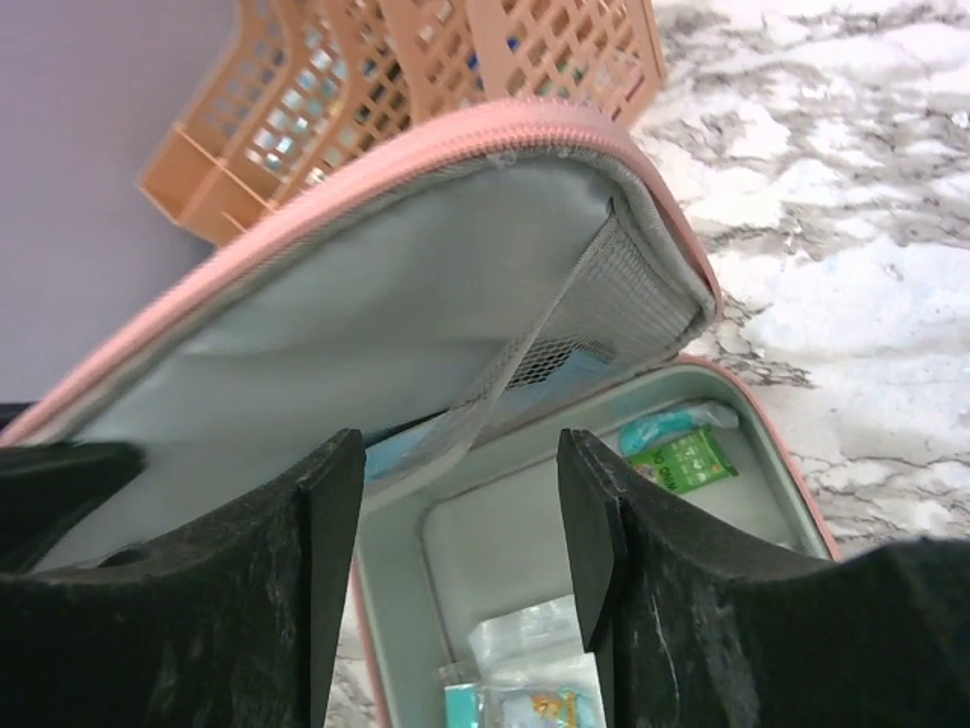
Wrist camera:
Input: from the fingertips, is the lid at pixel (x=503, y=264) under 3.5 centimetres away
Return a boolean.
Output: false
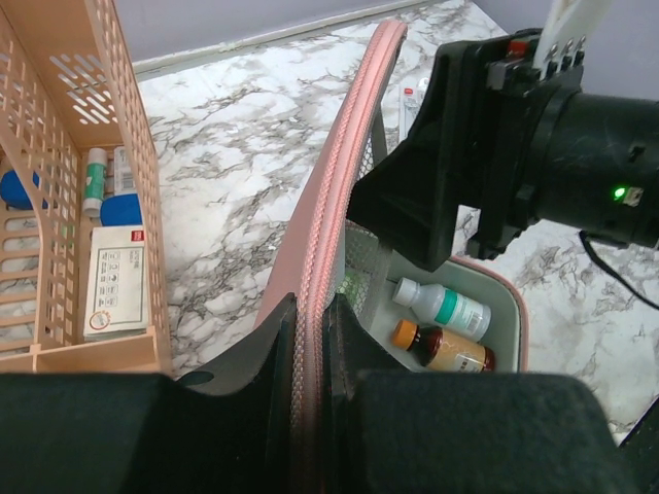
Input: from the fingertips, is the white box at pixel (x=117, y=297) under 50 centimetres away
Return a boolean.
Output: true
